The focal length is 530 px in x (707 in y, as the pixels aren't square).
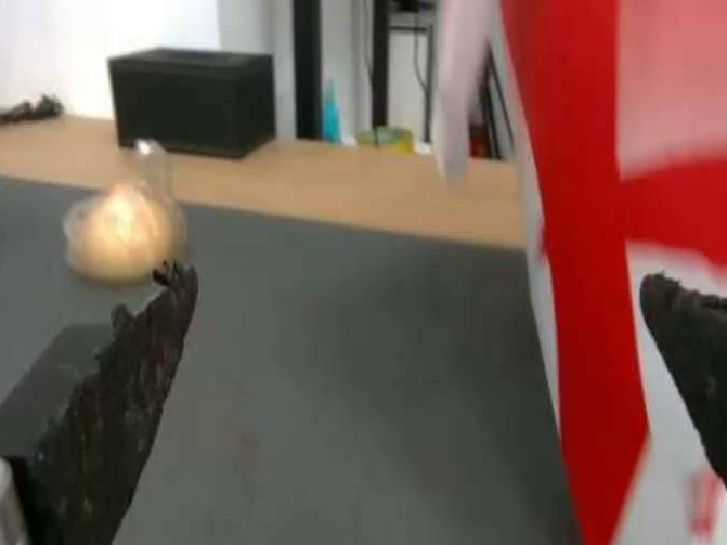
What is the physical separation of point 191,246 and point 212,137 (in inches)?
10.20

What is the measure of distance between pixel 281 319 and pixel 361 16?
1104 millimetres

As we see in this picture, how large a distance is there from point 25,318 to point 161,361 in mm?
402

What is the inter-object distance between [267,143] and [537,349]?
541mm

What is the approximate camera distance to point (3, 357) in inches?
15.57

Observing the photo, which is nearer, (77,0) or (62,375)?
(62,375)

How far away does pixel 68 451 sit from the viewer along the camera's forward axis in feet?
0.257

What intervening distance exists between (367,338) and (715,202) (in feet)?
0.902

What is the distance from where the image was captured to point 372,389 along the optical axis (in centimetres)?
36.0

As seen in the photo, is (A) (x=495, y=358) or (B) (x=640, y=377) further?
(A) (x=495, y=358)

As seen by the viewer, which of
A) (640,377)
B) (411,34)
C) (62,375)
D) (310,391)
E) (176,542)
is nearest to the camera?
(62,375)

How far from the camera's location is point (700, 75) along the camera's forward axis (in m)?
0.156

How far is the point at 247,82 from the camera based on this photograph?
29.74 inches

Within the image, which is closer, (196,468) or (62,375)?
(62,375)

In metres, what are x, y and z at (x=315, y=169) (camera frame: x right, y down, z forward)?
(-0.065, -0.105, 0.719)

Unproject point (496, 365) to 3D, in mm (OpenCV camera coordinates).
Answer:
(95, 50, 375)

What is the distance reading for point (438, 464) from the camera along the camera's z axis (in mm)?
305

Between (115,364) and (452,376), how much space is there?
29.8cm

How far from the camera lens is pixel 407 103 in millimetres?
2144

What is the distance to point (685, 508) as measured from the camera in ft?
0.554

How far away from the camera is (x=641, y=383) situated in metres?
0.183

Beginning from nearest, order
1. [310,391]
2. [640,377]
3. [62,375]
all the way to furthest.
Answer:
[62,375] → [640,377] → [310,391]

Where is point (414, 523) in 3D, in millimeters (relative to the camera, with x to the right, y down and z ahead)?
(26, 99, 273)
